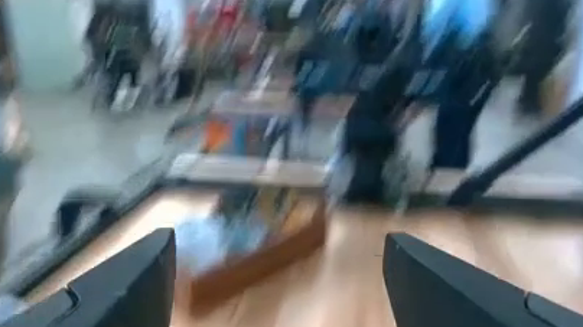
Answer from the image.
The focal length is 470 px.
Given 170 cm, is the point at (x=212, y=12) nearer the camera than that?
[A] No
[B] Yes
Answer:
A
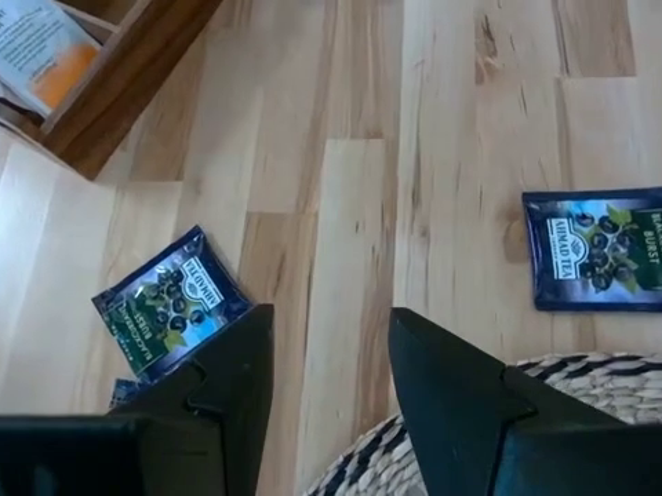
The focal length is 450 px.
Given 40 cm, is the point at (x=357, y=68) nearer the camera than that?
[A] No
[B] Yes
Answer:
B
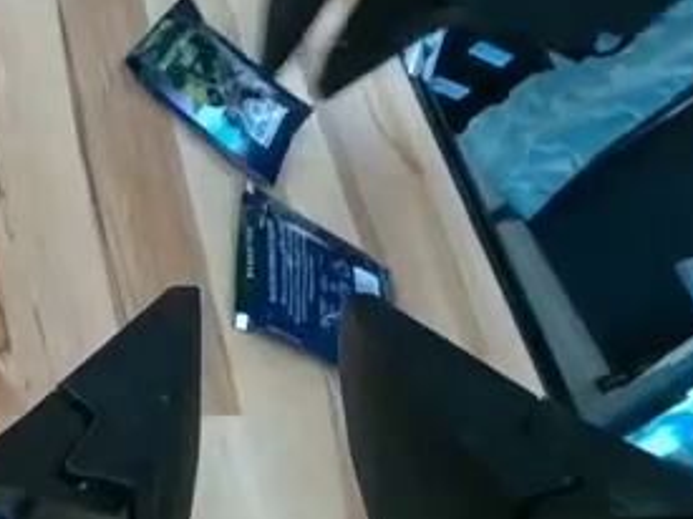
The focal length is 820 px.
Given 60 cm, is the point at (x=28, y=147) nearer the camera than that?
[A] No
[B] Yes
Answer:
B
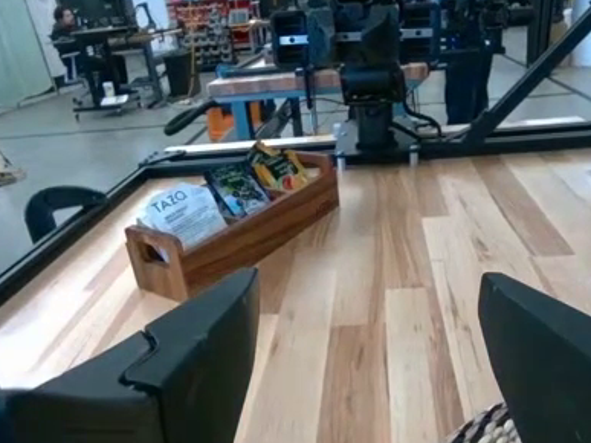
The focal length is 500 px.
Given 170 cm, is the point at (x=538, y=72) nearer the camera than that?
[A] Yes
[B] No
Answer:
A
